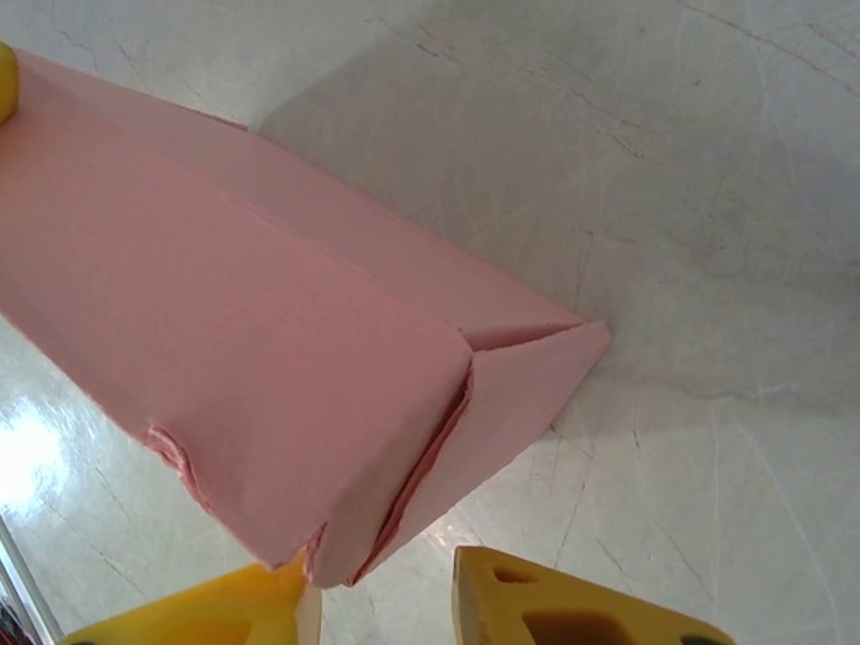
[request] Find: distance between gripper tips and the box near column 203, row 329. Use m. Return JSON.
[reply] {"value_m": 0.048}
